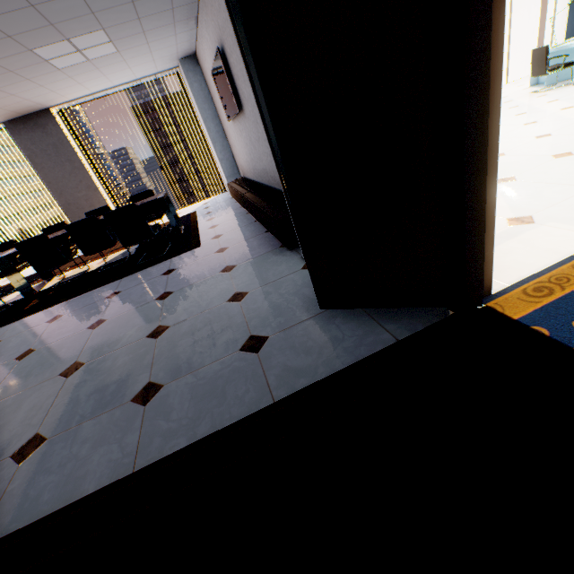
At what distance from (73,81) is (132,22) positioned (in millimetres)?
2213

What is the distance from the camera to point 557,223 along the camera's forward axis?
2.06 metres

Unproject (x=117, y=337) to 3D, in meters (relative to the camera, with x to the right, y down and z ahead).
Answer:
(-1.57, 0.47, 2.66)

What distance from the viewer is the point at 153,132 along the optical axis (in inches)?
2112

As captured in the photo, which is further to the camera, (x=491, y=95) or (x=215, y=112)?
(x=215, y=112)

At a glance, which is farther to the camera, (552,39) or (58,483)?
(552,39)

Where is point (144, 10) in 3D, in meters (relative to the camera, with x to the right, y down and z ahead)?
(-1.92, -3.74, 3.88)

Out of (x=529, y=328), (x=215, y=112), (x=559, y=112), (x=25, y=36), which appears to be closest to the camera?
(x=529, y=328)

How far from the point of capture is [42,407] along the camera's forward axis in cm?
208

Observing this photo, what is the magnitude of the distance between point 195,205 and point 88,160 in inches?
108

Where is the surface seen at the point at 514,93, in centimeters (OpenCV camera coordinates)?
(598, -509, 755)

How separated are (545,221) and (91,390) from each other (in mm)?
3551

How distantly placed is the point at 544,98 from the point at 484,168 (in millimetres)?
7236

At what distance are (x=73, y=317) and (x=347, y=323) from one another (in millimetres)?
3355

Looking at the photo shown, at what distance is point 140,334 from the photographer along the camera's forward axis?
2562 mm

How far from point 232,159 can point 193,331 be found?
6.24m

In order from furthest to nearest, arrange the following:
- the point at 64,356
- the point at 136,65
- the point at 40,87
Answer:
the point at 136,65 > the point at 40,87 > the point at 64,356

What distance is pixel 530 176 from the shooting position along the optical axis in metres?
2.88

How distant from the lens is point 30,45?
3.73 meters

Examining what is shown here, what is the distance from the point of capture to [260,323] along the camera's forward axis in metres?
2.14

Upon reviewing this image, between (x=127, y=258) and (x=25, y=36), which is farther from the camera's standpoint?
(x=127, y=258)

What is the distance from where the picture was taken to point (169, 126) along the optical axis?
54.0 meters

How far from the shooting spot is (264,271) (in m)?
2.91
